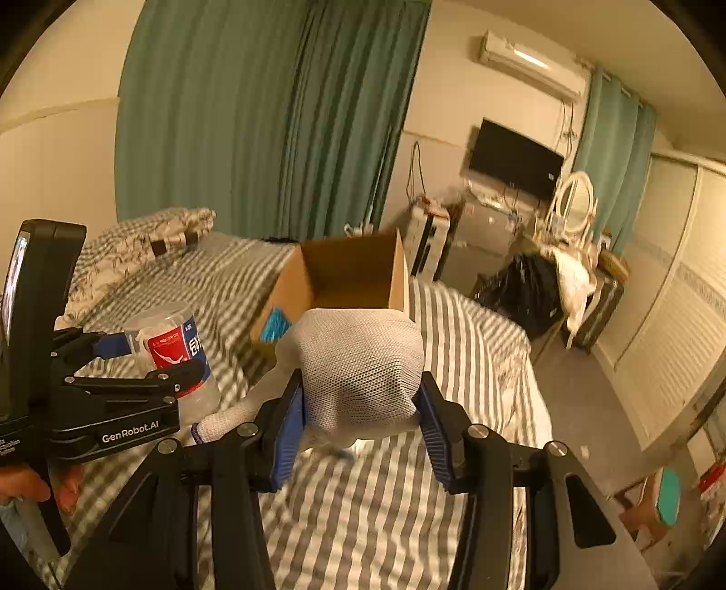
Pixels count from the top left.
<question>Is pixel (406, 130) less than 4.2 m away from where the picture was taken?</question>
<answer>Yes</answer>
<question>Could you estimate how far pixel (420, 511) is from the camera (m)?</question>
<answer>0.212 m</answer>
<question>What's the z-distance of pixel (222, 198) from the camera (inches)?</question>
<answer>57.2 in</answer>
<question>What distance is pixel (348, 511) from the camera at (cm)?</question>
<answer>20.6 cm</answer>
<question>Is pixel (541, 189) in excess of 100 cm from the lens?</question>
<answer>Yes</answer>
